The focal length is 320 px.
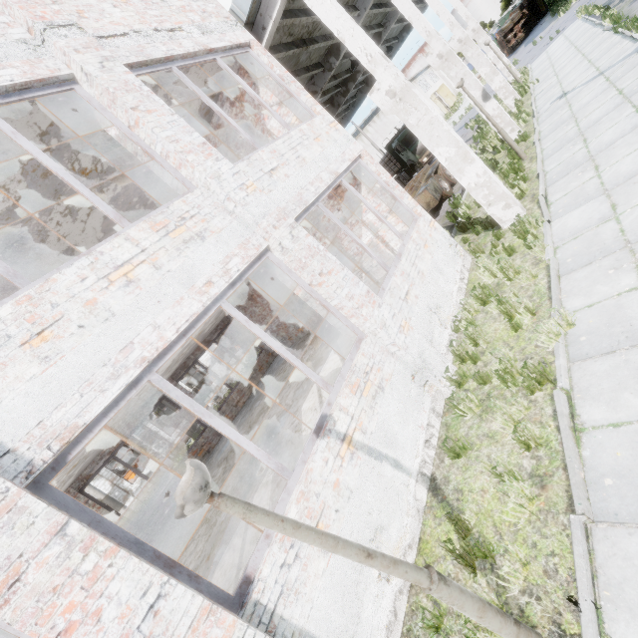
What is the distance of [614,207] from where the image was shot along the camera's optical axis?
18.5 ft

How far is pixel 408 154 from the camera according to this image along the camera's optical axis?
24.1 m

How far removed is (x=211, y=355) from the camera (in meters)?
34.5

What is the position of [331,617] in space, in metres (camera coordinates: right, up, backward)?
(0.13, -3.13, -3.34)

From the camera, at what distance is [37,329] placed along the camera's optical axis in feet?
9.95

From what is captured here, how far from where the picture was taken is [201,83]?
747 cm

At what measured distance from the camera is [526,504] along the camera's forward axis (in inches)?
135

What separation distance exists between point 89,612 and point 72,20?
7.02 meters

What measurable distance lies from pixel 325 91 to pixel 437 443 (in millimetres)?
19541

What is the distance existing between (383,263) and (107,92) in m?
5.24

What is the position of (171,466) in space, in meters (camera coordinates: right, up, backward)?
(-12.59, -12.59, -27.31)

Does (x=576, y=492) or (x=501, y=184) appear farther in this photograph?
(x=501, y=184)

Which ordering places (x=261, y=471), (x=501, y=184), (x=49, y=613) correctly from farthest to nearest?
(x=501, y=184) > (x=261, y=471) > (x=49, y=613)

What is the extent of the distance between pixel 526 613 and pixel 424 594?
47.1 inches

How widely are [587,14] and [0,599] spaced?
29.6 meters

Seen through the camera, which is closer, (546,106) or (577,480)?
(577,480)

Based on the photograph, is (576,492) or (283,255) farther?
(283,255)

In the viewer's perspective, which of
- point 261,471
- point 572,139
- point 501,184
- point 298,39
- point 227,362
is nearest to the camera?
point 261,471

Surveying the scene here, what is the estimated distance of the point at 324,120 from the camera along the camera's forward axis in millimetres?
7641

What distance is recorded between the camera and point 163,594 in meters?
2.59

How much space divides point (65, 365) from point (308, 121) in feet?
23.2

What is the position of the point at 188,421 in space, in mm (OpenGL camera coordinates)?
(-12107, -9509, -29688)

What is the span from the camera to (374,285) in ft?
33.5
